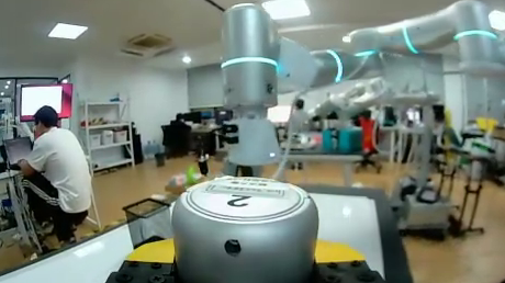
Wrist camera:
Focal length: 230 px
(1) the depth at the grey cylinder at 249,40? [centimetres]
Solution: 35.9 cm
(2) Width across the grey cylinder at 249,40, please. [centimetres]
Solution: 8.8 cm
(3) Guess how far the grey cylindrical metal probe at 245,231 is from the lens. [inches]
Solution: 2.5 in
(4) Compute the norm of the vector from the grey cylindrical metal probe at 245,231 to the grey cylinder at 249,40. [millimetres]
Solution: 353 mm
